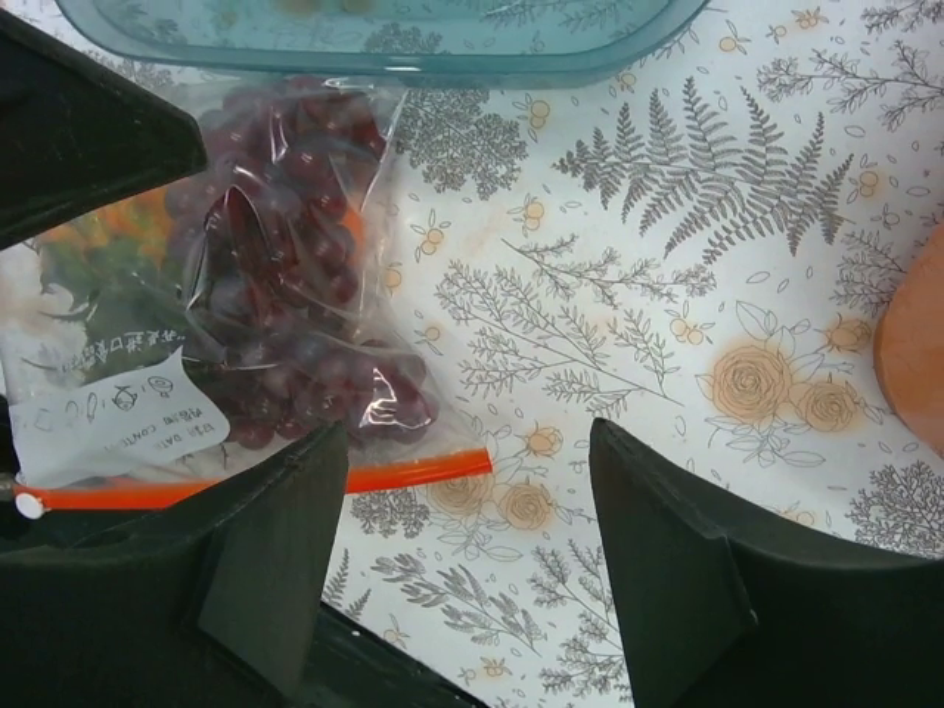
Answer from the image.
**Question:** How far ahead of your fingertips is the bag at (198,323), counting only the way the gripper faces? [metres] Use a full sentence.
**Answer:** Counting only the direction the gripper points, the bag at (198,323) is ahead of the jaw tips by 0.090 m.

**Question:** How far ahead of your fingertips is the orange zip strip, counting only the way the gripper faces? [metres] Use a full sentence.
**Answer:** Counting only the direction the gripper points, the orange zip strip is ahead of the jaw tips by 0.058 m.

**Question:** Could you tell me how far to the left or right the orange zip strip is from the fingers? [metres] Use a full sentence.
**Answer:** For the fingers to line up with the orange zip strip, the hand should shift 0.181 m to the left.

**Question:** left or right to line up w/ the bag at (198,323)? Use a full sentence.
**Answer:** Compared with the jaws, the bag at (198,323) is off to the left.

